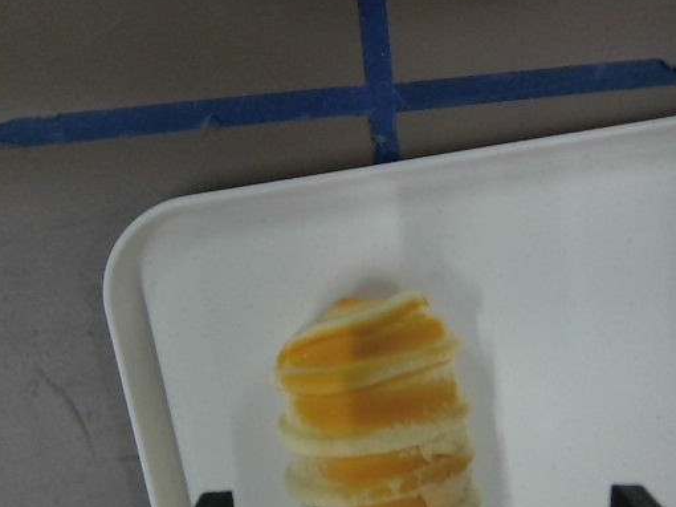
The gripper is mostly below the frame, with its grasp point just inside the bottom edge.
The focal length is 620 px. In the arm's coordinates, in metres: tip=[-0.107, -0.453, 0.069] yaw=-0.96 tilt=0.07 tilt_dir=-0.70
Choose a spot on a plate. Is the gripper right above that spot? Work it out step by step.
Plate: at (606, 268)
Going straight down, the gripper lands at: (402, 449)
Offset right in the image ≈ 0.083 m
Offset up in the image ≈ 0.053 m
Image right, in the arm's axes = (cos(yaw), sin(yaw)) = (cos(-0.96), sin(-0.96)) = (0.574, -0.819)
Image up, in the arm's axes = (-sin(yaw), cos(yaw)) = (0.819, 0.574)
Move = offset right × image right + offset up × image up = 0.083 × (0.574, -0.819) + 0.053 × (0.819, 0.574) = (0.091, -0.038) m
Target = tip + move = (-0.107, -0.453) + (0.091, -0.038) = (-0.016, -0.491) m
Length of the move = √(0.091² + (-0.038)²) = 0.099 m
Lined up (within 0.02 m)? 0.099 ≥ 0.02, so no
